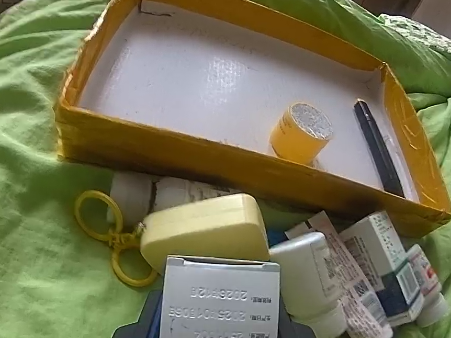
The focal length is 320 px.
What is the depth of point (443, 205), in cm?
23.4
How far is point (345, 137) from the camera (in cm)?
28.0
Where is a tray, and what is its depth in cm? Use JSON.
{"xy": [145, 147], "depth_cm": 17.2}
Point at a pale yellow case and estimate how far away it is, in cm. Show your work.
Position in the image: (205, 231)
Edges: (139, 241), (264, 225)
Size in the image = √((264 - 139)² + (241 - 225)²) = 126 px
Actual size ≈ 6.0 cm
Distance = focal length · actual size / size in the image = 320 · 6.0 / 126 = 15.2 cm
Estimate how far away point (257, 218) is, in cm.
14.8
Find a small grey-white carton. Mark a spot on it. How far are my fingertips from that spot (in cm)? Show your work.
Where the fingertips would meet: at (212, 300), depth ≈ 13.1 cm
Small grey-white carton: at (221, 312), depth ≈ 8.4 cm
Forward = object depth - fingertip depth = 8.4 - 13.1 = -4.7 cm
Right of the fingertips ≈ 0.2 cm
Down from the fingertips ≈ -0.9 cm
Total distance = √(forward² + right² + down²) = √((-4.7)² + 0.2² + (-0.9)²) = 4.8 cm
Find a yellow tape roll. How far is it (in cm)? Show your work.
Position in the image: (302, 132)
Edges: (279, 120), (321, 150)
Size in the image = √((321 - 279)² + (150 - 120)²) = 52 px
Actual size ≈ 3.7 cm
Distance = focal length · actual size / size in the image = 320 · 3.7 / 52 = 22.8 cm
